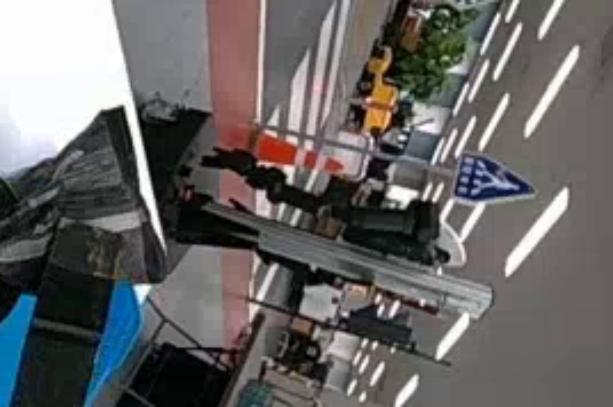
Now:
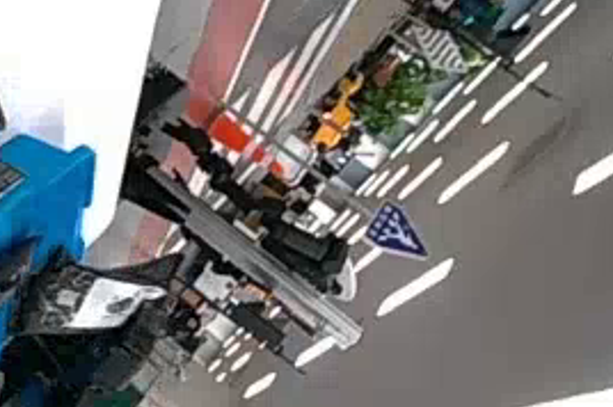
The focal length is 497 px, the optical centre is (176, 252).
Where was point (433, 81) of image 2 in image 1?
[467, 22]
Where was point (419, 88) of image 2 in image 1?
[455, 35]
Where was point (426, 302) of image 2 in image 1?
[557, 243]
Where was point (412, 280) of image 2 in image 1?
[530, 227]
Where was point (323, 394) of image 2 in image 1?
[480, 380]
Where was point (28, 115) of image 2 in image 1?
[12, 155]
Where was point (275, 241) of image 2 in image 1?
[355, 229]
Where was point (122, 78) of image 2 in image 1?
[106, 95]
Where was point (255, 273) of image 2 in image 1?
[347, 270]
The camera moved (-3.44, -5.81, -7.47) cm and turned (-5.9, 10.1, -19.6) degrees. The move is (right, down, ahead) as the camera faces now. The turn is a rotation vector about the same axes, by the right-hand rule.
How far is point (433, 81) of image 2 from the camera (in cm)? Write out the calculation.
Match in image 1: (467, 22)
Lens distortion: small
With the camera's turn undone = (467, 22) rotated by (5.9, -10.1, 19.6) degrees = (433, 76)
Parallax in y = 76 - 81 = -5 px, too small to triangulate
Depth by eye ≈ 1083.4 cm
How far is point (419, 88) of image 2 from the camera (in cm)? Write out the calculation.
Match in image 1: (455, 35)
Lens distortion: small
With the camera's turn undone = (455, 35) rotated by (5.9, -10.1, 19.6) degrees = (419, 84)
Parallax in y = 84 - 88 = -4 px, too small to triangulate
Depth by eye ≈ 1079.4 cm
